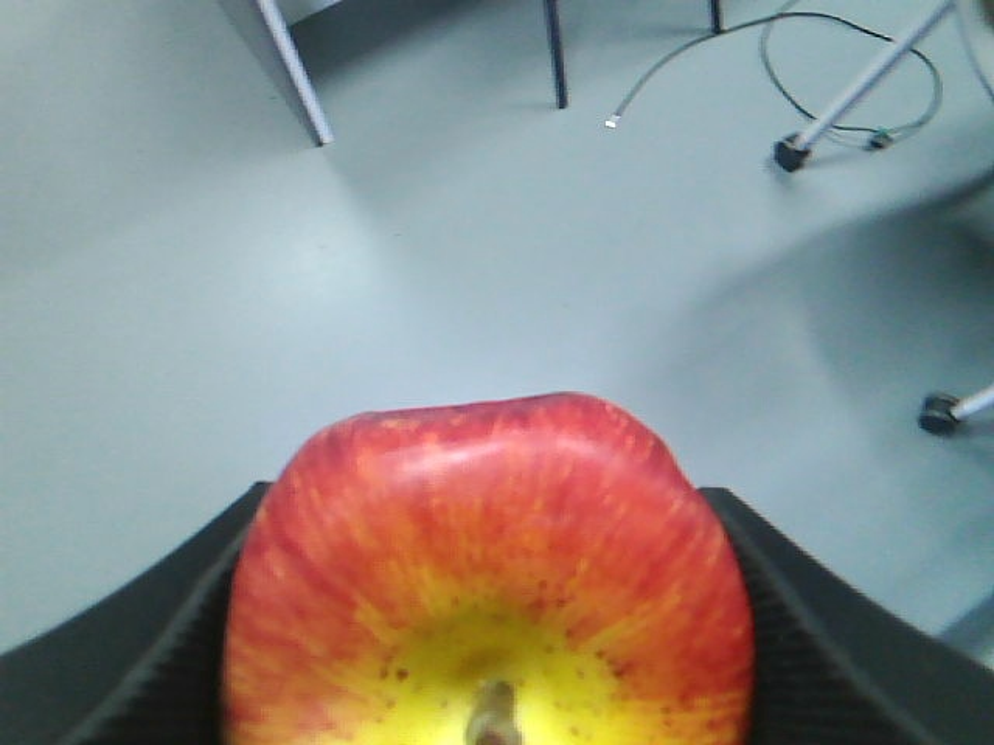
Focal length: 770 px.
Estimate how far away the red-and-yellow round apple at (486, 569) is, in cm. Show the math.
True size ~ 6.1 cm
Edges: (238, 569), (736, 569)
Size in the image = 736 - 238 = 498 px
Depth = focal length * true size / size in the image = 770 * 6.1 / 498 = 9.4 cm
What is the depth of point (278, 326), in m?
1.296
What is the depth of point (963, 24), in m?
0.911
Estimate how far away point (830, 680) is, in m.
0.076
